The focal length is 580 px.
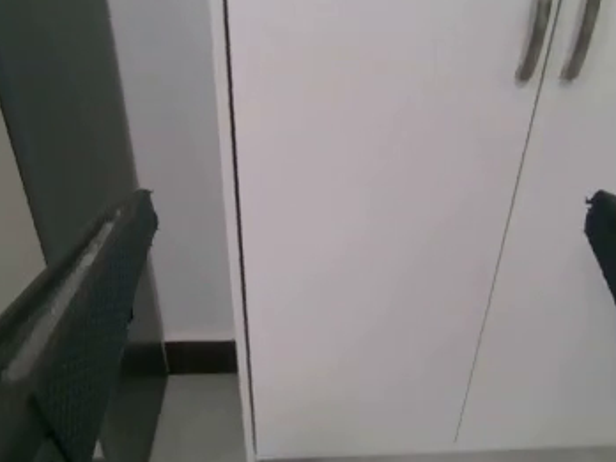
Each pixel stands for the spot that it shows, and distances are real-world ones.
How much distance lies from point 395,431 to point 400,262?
0.247m

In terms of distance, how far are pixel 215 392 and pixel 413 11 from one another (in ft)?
2.223

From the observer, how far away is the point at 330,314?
53.4 cm

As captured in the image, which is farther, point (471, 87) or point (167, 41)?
point (167, 41)

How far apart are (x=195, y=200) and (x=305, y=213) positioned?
0.328 meters

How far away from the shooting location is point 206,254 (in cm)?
81.3

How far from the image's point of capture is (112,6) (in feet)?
2.060

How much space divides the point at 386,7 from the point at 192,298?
0.573 metres

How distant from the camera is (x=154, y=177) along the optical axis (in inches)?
29.28

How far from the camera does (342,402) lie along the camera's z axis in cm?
61.4

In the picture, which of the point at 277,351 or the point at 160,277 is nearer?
the point at 277,351

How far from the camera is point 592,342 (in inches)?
23.80

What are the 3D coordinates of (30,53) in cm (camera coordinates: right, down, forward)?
(-21.7, -13.9, 45.9)

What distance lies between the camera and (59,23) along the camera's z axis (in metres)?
0.508

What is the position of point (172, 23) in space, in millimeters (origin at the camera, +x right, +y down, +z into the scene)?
(-148, -228, 639)

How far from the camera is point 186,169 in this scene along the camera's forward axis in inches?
29.05

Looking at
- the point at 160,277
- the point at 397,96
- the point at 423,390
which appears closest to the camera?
the point at 397,96

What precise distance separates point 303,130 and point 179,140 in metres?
0.324

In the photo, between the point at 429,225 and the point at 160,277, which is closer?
the point at 429,225

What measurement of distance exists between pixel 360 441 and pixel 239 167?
14.84 inches

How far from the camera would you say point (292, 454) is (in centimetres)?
66.5

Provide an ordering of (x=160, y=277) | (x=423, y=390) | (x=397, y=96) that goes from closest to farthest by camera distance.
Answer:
1. (x=397, y=96)
2. (x=423, y=390)
3. (x=160, y=277)

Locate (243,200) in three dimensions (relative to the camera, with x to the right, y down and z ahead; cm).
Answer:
(-5.1, -2.4, 46.3)
